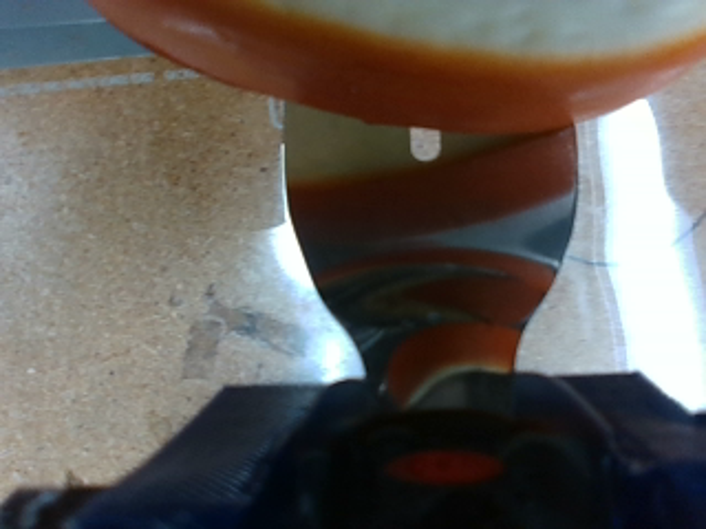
So how far is point (182, 212) from point (71, 45) (m)? Answer: 0.085 m
Which is nearer to us in this shot, point (590, 131) or point (58, 232)? Answer: Point (58, 232)
Next: point (182, 212) or point (71, 45), which is closer to the camera? Answer: Point (71, 45)
What's the distance to point (153, 102) from the camera position (m)? Answer: 0.235 m
